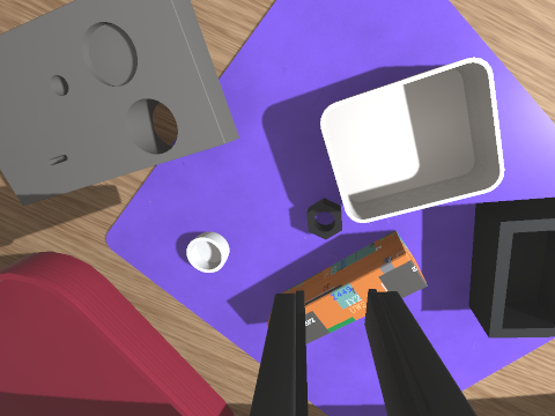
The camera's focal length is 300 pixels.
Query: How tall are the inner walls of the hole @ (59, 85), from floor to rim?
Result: approximately 1 centimetre
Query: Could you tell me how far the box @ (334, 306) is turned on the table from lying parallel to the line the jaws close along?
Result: approximately 35 deg
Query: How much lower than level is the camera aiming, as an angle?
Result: approximately 67 deg
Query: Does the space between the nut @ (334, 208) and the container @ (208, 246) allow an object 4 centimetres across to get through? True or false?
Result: true
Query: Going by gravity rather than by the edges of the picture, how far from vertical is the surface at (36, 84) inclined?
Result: approximately 90 deg
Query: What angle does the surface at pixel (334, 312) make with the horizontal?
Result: approximately 0 deg
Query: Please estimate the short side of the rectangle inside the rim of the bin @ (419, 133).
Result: approximately 7 centimetres
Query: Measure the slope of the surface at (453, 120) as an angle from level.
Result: approximately 0 deg
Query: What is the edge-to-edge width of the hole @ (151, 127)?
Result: approximately 4 centimetres
